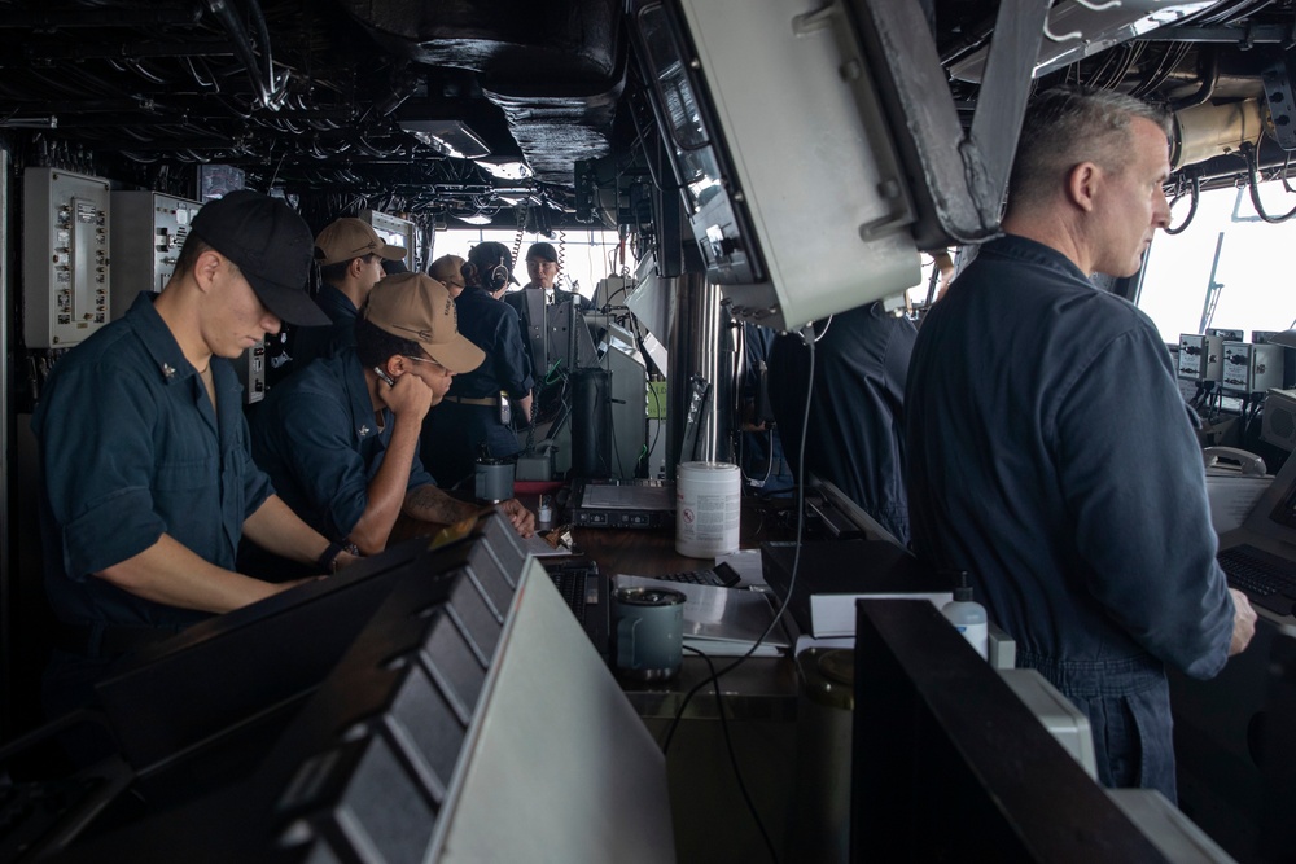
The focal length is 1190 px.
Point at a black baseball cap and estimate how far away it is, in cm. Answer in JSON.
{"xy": [265, 250], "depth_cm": 177.2}
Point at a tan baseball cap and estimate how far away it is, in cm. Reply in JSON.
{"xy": [423, 319], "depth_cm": 232.2}
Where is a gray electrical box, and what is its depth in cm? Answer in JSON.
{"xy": [64, 257], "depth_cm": 309.7}
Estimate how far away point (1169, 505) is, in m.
1.486
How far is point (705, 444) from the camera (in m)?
2.631
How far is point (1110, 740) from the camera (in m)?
1.559
